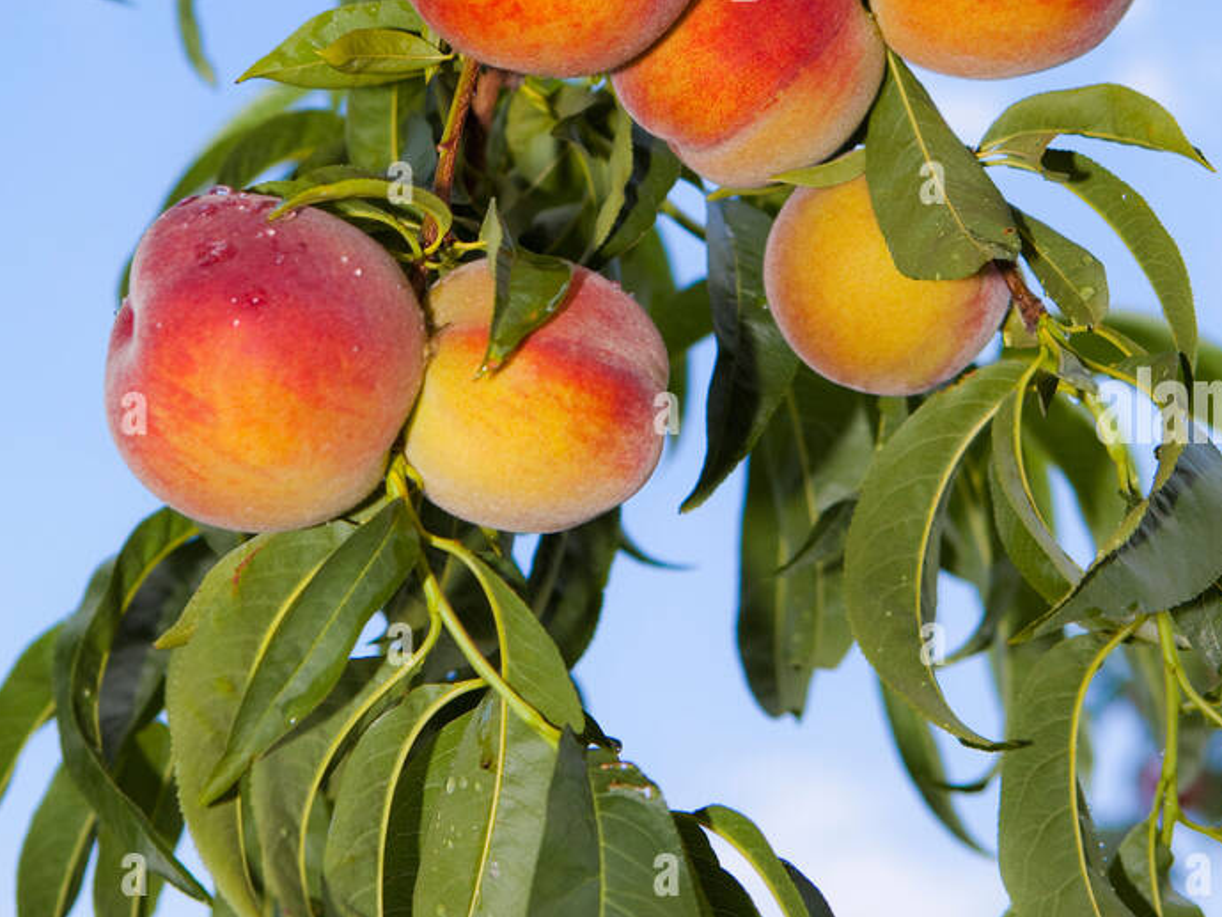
open gripper how much for the peach @ <261, 360>, in centimetres?
Answer: about 7.3cm
Based on this photo, what's the distance between the peach @ <261, 360> and the green leaf @ <1075, 864>, in centimetres?
Answer: about 21.6cm
